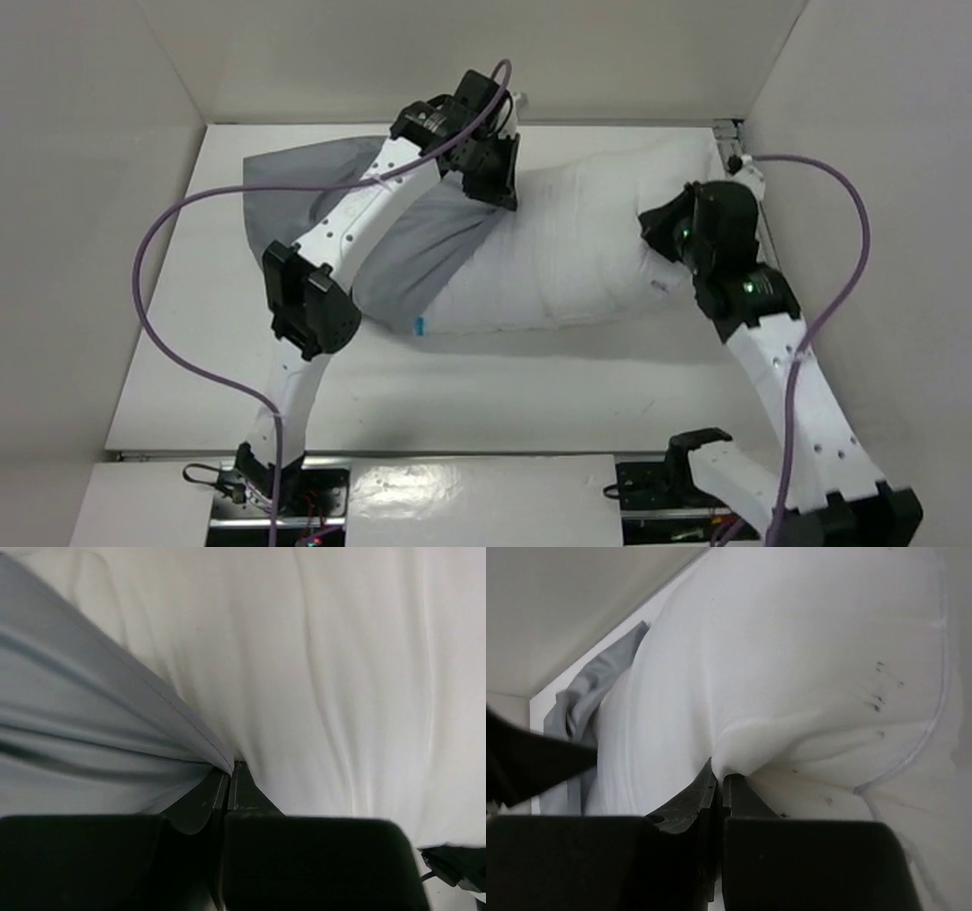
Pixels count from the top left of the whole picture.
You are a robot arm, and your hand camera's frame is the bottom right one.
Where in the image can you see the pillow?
(790, 661)

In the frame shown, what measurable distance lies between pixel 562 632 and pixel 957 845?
0.756m

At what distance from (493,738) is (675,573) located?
45.4 cm

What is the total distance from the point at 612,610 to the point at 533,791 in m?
0.480

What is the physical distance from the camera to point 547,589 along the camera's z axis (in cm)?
53.7

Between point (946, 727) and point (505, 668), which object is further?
point (505, 668)

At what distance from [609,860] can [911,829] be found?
25.0 cm

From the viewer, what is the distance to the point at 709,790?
10.0 centimetres

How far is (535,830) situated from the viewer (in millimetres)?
33

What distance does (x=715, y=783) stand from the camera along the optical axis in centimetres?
10.7

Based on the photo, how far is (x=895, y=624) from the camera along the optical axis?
0.249 metres

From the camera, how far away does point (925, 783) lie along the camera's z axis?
0.742 feet

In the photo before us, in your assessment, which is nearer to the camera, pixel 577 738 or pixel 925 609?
pixel 925 609

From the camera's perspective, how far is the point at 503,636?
621 millimetres

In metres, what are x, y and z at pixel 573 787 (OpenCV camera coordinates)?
(-0.281, 0.104, 0.512)

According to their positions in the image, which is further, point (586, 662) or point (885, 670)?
point (586, 662)

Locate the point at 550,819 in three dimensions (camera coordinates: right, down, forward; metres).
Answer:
(-0.022, 0.011, 0.034)

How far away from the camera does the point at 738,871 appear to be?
0.099 ft
